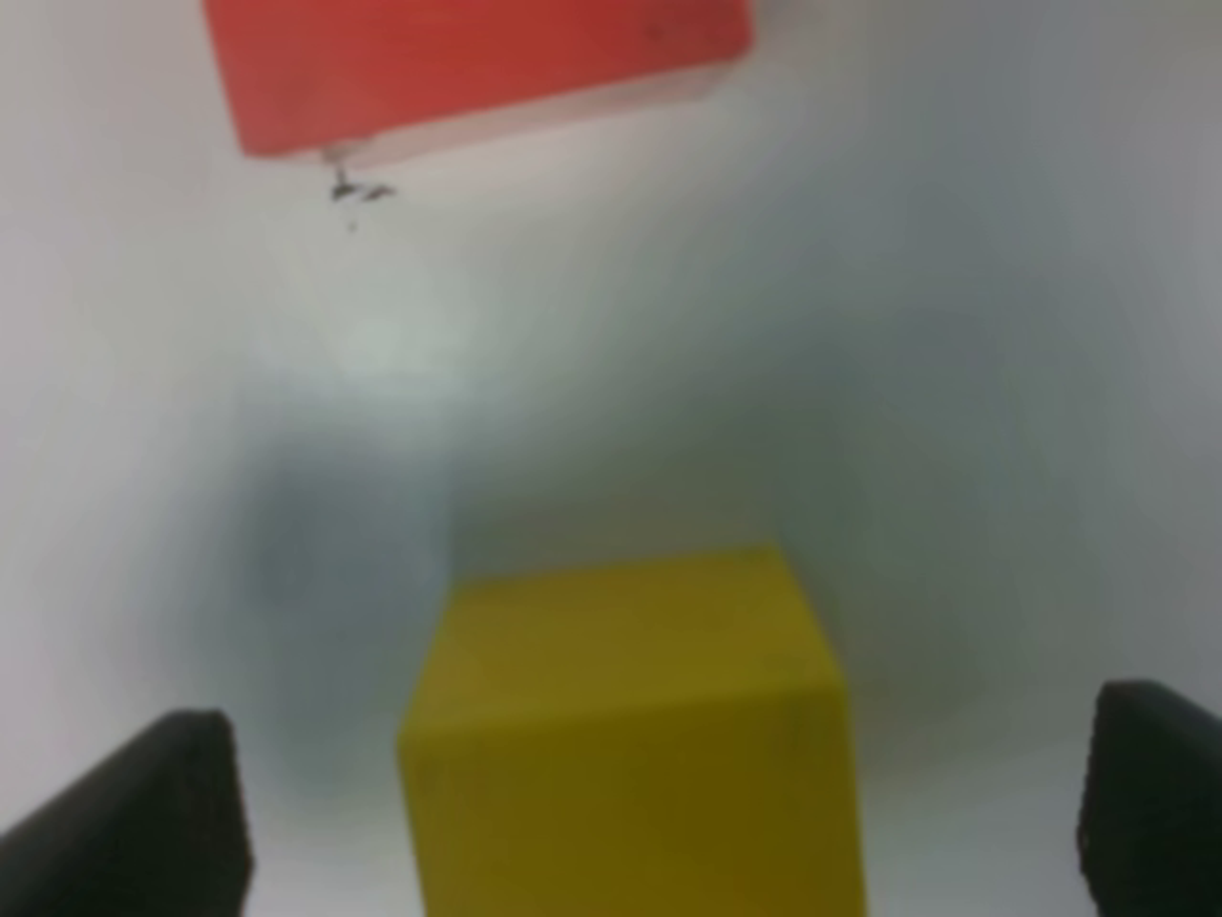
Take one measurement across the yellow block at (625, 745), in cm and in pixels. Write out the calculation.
True span ≈ 4.0 cm
Edge pixels: (399, 763), (850, 728)
Apparent span = √((850 − 399)² + (763 − 728)²) = 452 px
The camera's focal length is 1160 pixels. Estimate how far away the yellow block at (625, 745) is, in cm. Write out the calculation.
Distance = focal length × true span / apparent span = 1160 × 4.0 / 452 = 10.3 cm
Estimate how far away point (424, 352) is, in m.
0.134
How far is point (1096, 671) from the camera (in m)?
0.143
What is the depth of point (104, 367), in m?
0.133
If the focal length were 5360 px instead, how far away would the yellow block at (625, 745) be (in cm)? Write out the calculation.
Distance = focal length × true span / apparent span = 5360 × 4.0 / 452 = 47.4 cm
